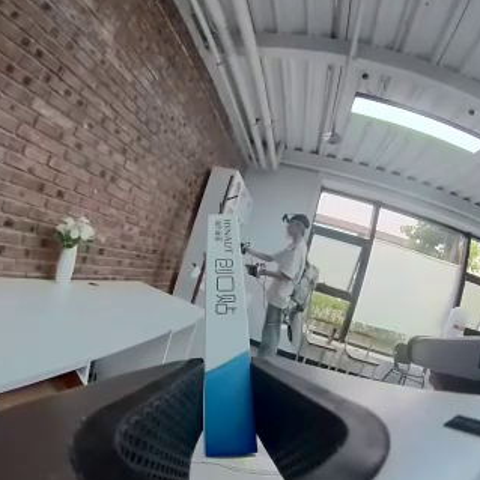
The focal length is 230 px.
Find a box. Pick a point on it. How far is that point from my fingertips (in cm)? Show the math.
Where the fingertips would meet: at (241, 352), depth: about 11.0 cm
Box: at (224, 330), depth: about 10.5 cm
Ahead = object depth - fingertip depth = 10.5 - 11.0 = -0.5 cm
Right of the fingertips: about -0.8 cm
Down from the fingertips: about -1.4 cm
Distance = sqrt(ahead^2 + right^2 + down^2) = sqrt((-0.5)^2 + (-0.8)^2 + (-1.4)^2) = 1.7 cm
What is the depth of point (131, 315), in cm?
93.6
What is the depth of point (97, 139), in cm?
97.7
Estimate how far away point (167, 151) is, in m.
1.548
